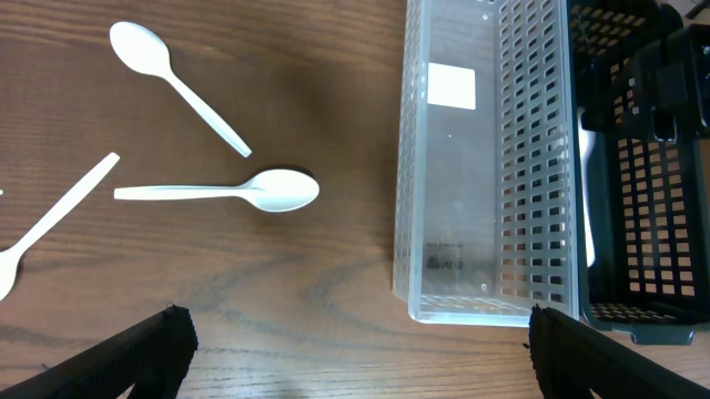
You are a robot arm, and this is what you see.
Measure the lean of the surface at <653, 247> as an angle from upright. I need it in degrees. 4°.
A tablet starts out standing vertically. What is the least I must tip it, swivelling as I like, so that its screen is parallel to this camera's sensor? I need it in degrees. 76°.
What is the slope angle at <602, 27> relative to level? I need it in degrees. 85°.
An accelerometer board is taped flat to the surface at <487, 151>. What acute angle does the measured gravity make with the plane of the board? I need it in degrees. 89°.
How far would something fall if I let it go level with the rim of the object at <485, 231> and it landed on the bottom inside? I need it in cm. 9.1cm.
